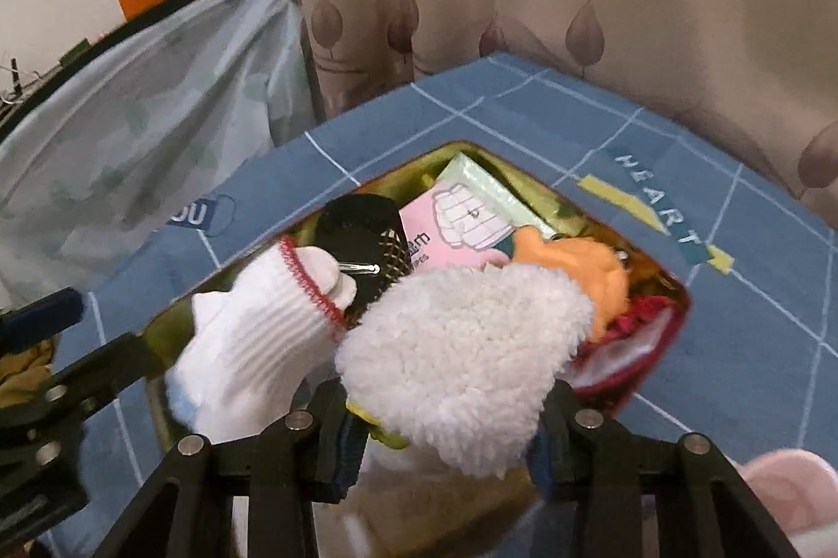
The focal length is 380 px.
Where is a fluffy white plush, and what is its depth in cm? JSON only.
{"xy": [457, 356], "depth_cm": 8.4}
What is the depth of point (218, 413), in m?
0.114
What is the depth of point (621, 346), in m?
0.134
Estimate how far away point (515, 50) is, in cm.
43.8
